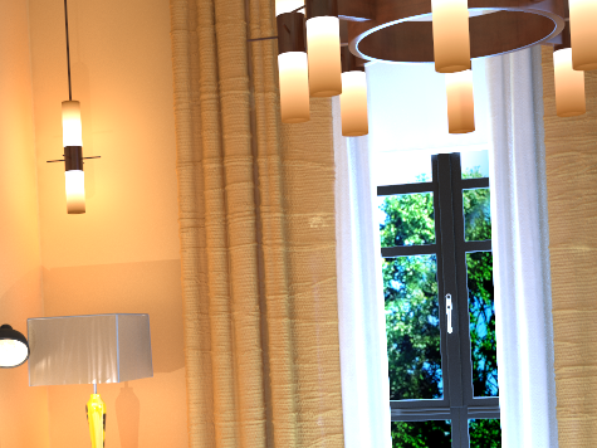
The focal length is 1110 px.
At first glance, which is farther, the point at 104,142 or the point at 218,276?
the point at 104,142

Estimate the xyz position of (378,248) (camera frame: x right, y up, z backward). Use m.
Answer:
(0.37, -0.12, -5.18)

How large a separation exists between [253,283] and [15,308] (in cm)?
113

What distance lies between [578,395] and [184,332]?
1786 mm

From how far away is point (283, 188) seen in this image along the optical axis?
5.20m

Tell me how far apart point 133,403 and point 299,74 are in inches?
98.9

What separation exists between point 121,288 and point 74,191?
53cm

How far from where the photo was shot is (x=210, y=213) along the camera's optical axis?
16.9 feet

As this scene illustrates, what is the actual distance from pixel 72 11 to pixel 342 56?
2317 millimetres

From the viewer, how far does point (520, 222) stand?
499cm

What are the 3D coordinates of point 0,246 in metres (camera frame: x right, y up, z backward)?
(-1.37, -0.10, -5.07)

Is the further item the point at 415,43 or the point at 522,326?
the point at 522,326

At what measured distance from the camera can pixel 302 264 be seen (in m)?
5.14

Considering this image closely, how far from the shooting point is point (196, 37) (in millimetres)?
5322

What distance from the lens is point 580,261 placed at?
4.95 m

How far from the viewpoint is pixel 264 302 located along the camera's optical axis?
5.18m

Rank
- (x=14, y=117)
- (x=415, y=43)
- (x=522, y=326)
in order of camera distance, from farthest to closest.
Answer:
(x=14, y=117) > (x=522, y=326) > (x=415, y=43)

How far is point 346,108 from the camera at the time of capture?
3.71m

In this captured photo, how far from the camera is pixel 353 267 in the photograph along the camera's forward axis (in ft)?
16.7

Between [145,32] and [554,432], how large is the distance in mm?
2705

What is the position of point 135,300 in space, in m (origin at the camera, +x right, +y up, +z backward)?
(-0.80, -0.37, -5.42)

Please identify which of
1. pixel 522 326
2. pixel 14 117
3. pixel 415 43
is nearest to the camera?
pixel 415 43

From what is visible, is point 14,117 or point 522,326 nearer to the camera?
point 522,326
